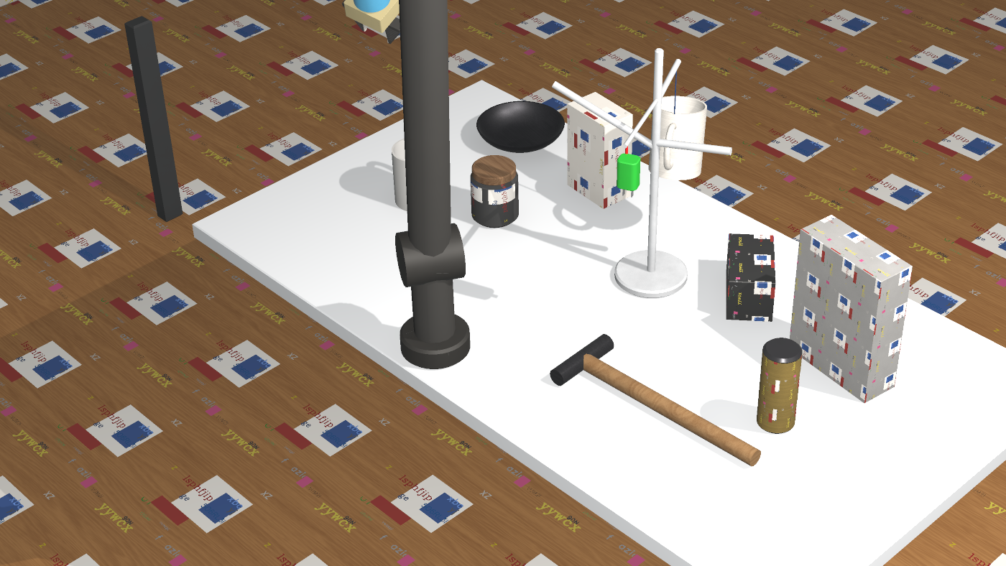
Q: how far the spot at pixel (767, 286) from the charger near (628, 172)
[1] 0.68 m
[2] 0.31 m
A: 2
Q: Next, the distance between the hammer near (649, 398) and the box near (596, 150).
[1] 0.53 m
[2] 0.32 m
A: 1
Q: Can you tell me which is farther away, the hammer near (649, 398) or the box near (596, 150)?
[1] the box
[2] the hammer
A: 1
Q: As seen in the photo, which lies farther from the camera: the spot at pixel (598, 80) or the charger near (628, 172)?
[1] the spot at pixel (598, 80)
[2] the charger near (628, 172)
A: 1
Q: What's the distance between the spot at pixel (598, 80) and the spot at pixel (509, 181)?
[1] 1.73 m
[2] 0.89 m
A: 1
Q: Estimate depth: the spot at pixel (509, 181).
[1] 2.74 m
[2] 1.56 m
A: 1
